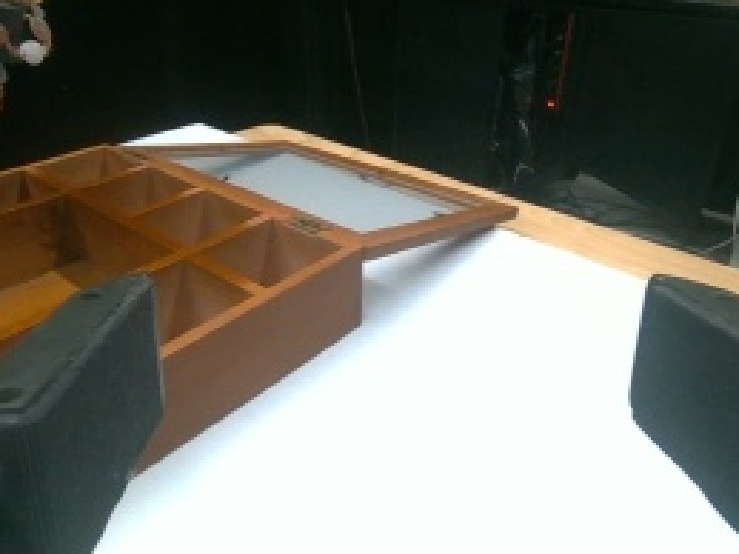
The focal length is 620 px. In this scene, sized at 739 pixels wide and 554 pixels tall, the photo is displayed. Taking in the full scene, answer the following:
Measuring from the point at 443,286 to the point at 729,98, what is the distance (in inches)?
62.41

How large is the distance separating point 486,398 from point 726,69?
168.2 centimetres

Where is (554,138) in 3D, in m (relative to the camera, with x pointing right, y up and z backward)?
(0.669, 0.505, -2.295)

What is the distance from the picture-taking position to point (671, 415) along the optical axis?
9.4cm

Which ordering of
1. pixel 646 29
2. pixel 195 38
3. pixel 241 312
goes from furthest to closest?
pixel 646 29 → pixel 195 38 → pixel 241 312

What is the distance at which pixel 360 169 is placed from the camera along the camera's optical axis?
55.1cm

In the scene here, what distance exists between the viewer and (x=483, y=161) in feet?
5.935

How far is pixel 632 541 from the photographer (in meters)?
0.245

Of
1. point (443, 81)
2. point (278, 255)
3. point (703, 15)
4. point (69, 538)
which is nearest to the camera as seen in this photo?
point (69, 538)

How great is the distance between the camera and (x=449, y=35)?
1.560 metres

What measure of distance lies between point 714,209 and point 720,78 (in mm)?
375

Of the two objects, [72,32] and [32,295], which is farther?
[72,32]

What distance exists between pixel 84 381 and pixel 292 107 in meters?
1.638

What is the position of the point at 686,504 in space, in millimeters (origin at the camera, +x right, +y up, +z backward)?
(128, -92, -261)

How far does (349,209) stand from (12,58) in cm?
27.1

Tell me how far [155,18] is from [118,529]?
1.246 metres

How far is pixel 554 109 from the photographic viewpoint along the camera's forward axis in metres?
2.238

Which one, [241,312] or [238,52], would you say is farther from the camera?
[238,52]

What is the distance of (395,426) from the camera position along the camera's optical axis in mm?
292

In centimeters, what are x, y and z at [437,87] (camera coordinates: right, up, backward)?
(17.4, 49.2, -161.3)

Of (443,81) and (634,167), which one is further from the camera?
(634,167)

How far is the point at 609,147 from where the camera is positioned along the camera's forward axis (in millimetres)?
2108

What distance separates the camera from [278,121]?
1630mm
